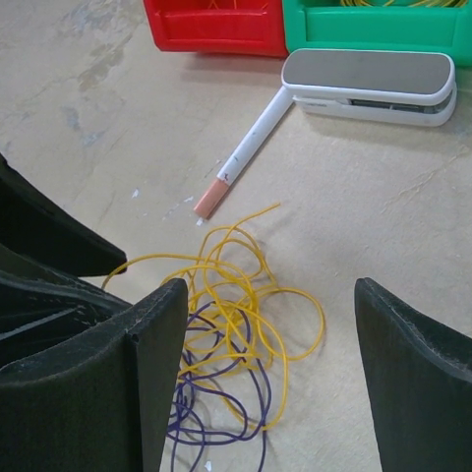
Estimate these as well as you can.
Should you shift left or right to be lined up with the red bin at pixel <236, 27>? Left, I think.
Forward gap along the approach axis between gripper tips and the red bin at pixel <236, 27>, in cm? The red bin at pixel <236, 27>: 22 centimeters.
